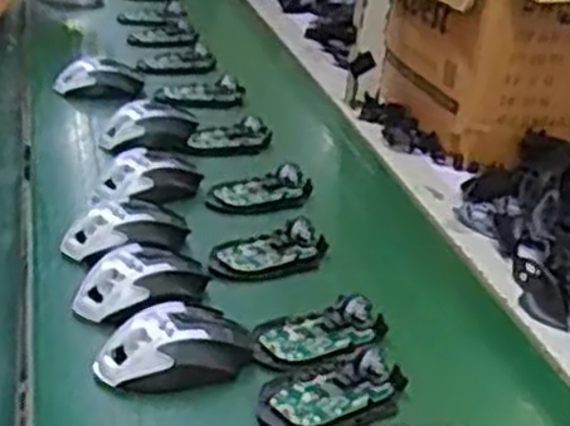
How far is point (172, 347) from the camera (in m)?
0.682
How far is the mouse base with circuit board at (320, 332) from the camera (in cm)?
74.8
